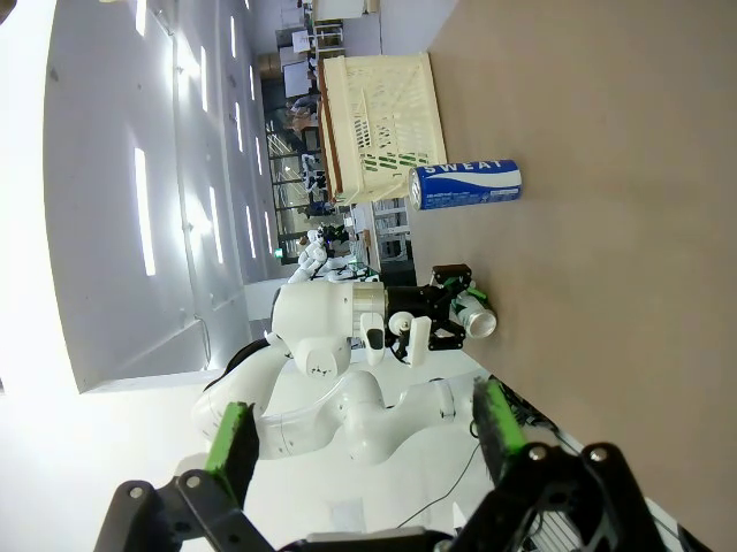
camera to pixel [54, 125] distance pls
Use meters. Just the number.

1.740

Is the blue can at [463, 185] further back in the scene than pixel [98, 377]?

Nope.

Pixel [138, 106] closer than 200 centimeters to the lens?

Nope.

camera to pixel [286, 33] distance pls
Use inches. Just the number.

206.2

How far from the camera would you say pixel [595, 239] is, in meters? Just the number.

0.345

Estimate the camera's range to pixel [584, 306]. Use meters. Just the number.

0.382

